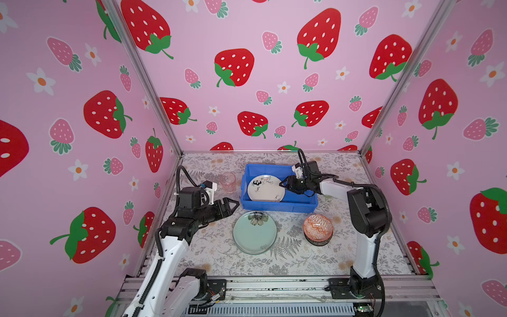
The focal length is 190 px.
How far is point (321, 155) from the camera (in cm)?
123.1
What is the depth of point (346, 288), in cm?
75.5
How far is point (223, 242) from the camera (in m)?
0.88
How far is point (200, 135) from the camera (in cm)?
118.5
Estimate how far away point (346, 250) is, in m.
0.85
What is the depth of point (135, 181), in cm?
84.2
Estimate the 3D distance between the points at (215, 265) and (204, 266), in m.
0.05
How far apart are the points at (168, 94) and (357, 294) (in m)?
1.19
